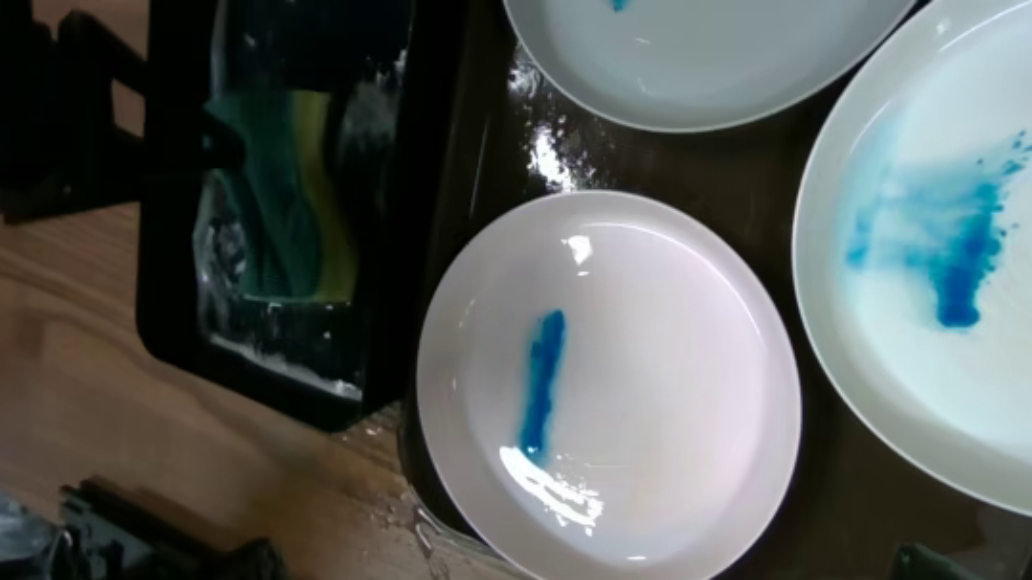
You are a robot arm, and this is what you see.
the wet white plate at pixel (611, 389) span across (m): 0.185
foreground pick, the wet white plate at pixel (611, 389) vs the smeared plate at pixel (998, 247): smeared plate
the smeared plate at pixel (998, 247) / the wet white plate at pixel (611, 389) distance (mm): 165
